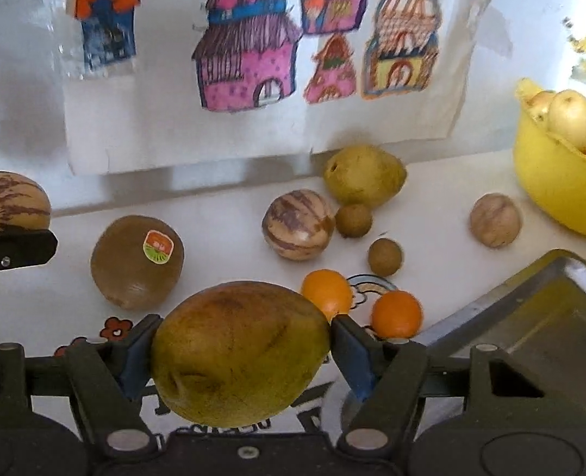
The range from the camera to the point at <329, 37> is 11.1 inches.
Along the camera's viewing axis, the point at <446, 190> is 15.4 inches out.
The distance of the point at <399, 306> from the point at <329, 37> is about 7.9 inches.
Of the point at <475, 32> and the point at <9, 149>, the lower depth value goes to the point at <9, 149>.
